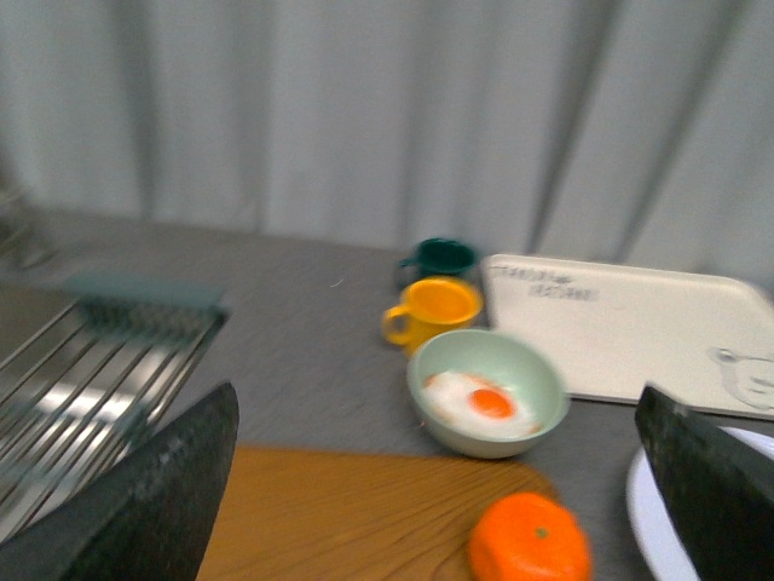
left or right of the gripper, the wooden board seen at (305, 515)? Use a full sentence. Relative to the end effector, the wooden board seen at (305, 515) falls on the left.
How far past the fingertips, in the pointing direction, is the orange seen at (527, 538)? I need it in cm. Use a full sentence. The along-axis distance from the fingertips to the orange seen at (527, 538) works out to 10.1 cm.
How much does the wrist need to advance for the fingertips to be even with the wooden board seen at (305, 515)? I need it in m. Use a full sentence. The gripper's remaining advance to be level with the wooden board seen at (305, 515) is 0.147 m.
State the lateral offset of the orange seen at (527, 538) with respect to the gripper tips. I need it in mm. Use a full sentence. To line the gripper up with the orange seen at (527, 538), it needs to move 77 mm right.
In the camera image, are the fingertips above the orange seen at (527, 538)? Yes.
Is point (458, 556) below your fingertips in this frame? Yes.
